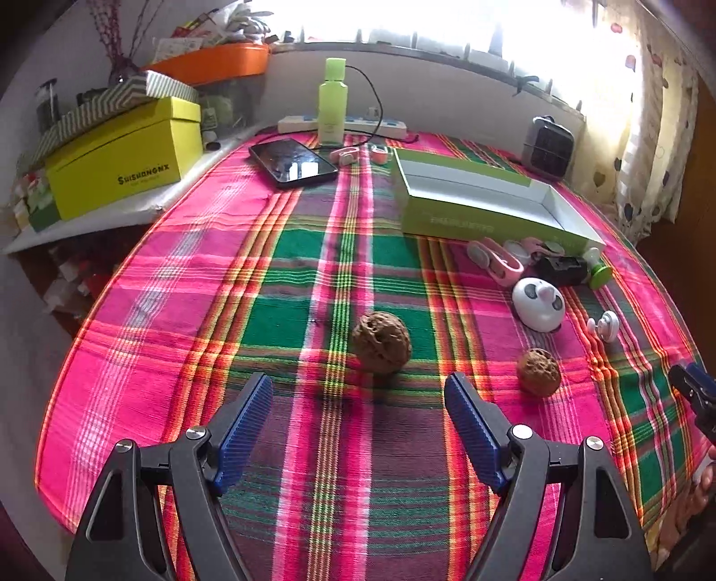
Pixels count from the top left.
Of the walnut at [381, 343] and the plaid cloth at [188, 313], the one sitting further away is the plaid cloth.
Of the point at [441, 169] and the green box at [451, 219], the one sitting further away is the point at [441, 169].
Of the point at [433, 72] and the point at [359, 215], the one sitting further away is the point at [433, 72].
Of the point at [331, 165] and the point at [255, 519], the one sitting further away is the point at [331, 165].
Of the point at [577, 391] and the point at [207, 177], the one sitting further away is the point at [207, 177].
